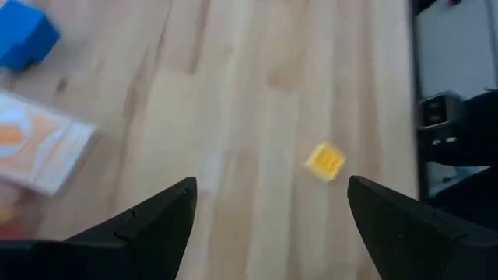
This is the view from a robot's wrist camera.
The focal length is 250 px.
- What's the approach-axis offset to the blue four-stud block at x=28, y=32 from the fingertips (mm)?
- 148 mm
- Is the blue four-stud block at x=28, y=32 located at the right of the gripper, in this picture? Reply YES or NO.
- NO
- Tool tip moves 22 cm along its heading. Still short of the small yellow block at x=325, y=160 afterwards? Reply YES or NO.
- NO
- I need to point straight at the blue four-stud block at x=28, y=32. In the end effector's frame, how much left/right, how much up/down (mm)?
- left: 212 mm / up: 72 mm
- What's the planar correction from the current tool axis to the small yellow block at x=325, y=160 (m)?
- right: 0.076 m / down: 0.065 m
